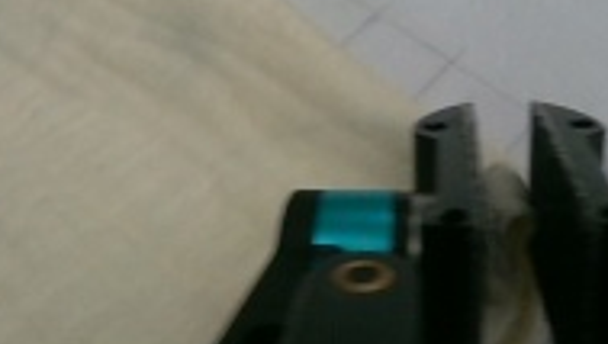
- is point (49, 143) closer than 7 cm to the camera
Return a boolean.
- false
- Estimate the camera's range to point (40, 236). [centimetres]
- approx. 11 cm
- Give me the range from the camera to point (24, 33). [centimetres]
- approx. 14 cm
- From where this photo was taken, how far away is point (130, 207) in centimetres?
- approx. 11 cm
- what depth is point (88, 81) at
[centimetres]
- approx. 13 cm
